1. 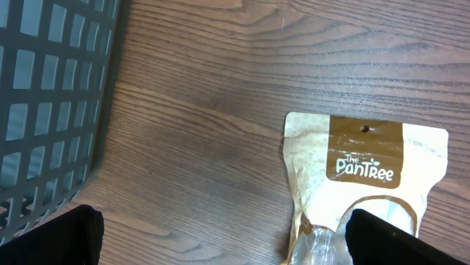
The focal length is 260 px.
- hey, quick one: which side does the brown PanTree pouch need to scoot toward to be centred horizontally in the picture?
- left
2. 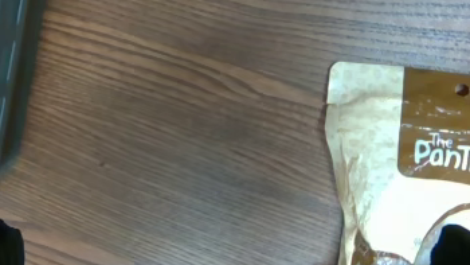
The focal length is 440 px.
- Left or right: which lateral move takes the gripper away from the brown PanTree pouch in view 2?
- left
